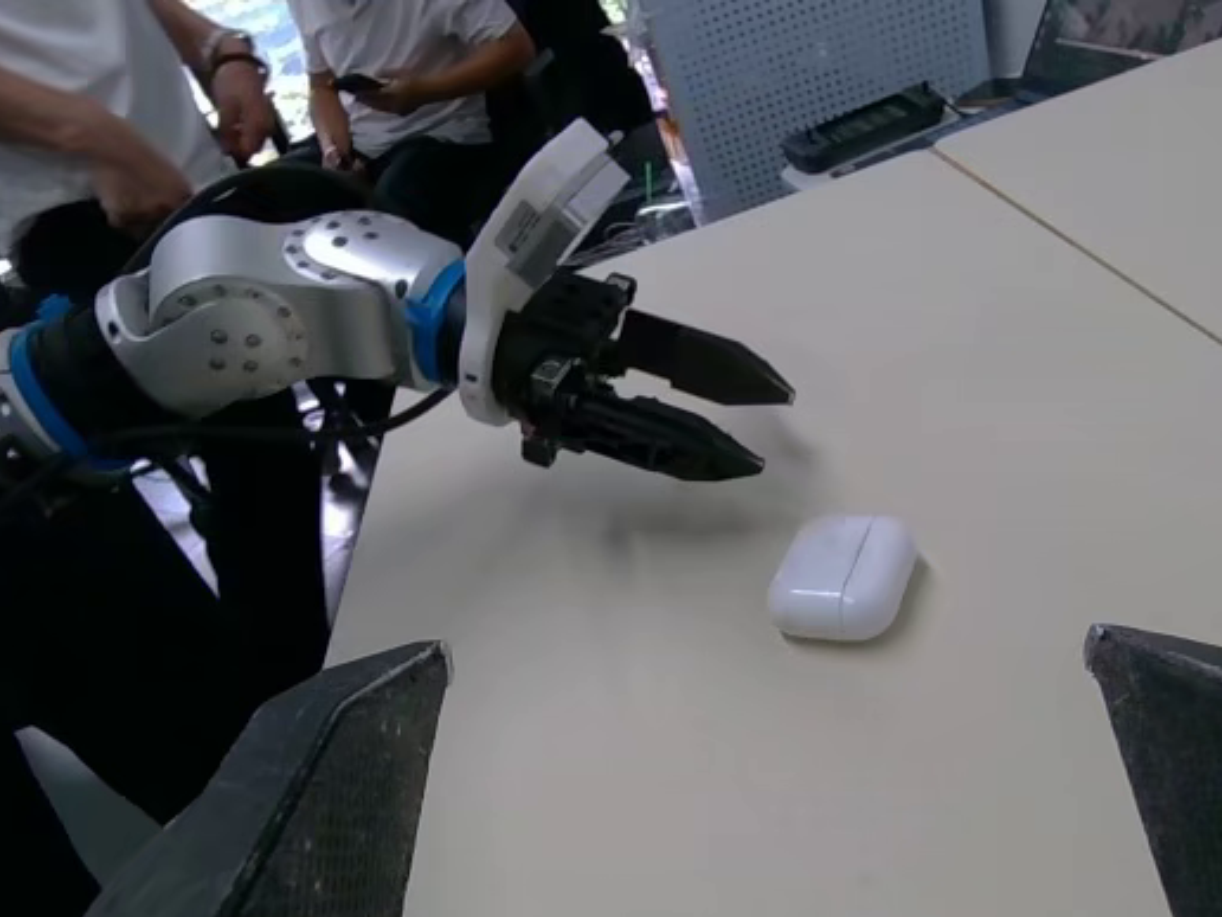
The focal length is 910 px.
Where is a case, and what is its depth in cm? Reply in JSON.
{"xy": [841, 581], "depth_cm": 30.9}
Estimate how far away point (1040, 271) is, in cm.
46.9
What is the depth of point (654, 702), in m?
0.322
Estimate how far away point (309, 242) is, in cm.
34.6
